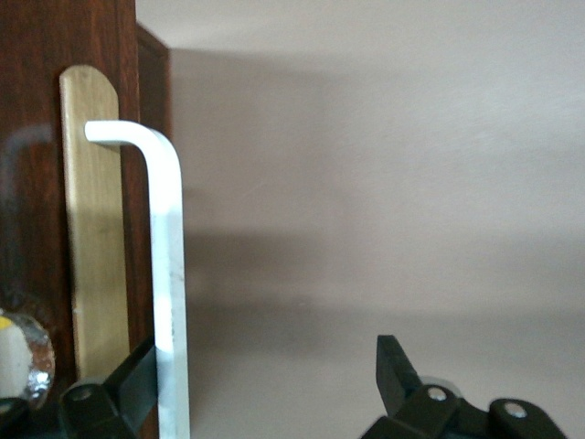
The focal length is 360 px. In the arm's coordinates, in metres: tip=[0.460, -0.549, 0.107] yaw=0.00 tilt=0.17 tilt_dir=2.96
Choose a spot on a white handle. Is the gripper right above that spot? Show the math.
White handle: at (165, 196)
Going straight down, the gripper lands at: (307, 294)
Gap right in the picture ~ -0.026 m
Gap up in the picture ~ 0.075 m
Picture right, in the arm's axes = (cos(yaw), sin(yaw)) = (cos(0.00), sin(0.00)) = (1.000, 0.000)
Picture up, in the arm's axes = (-sin(yaw), cos(yaw)) = (0.000, 1.000)
Move = gap right * picture right + gap up * picture up = -0.026 * (1.000, 0.000) + 0.075 * (0.000, 1.000) = (-0.026, 0.075) m
Target = tip + move = (0.460, -0.549) + (-0.026, 0.075) = (0.434, -0.474) m
Length of the move = sqrt((-0.026)**2 + 0.075**2) = 0.079 m
Lined up (within 0.02 m)? 0.079 >= 0.02, so no
